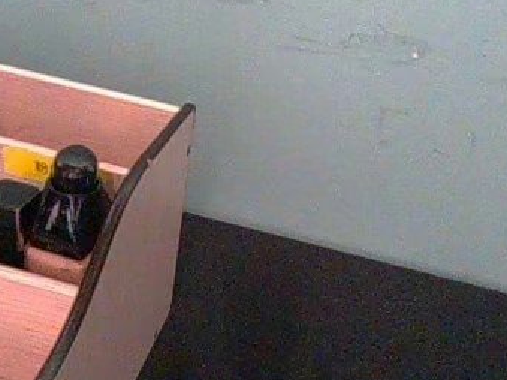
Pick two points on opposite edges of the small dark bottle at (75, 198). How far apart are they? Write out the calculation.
Real span ≈ 4.2 cm
Endpoints: (55, 252), (93, 153)
Apparent span = √((93 − 55)² + (252 − 153)²) = 106 px
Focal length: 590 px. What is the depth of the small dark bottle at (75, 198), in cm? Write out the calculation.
Distance from the camera = focal length × real span ÷ apparent span = 590 × 4.2 ÷ 106 = 23.4 cm
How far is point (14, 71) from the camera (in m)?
0.304
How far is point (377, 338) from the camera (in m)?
0.385
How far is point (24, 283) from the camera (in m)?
0.220
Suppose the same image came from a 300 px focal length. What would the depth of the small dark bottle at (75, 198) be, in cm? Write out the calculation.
Distance from the camera = focal length × real span ÷ apparent span = 300 × 4.2 ÷ 106 = 11.9 cm
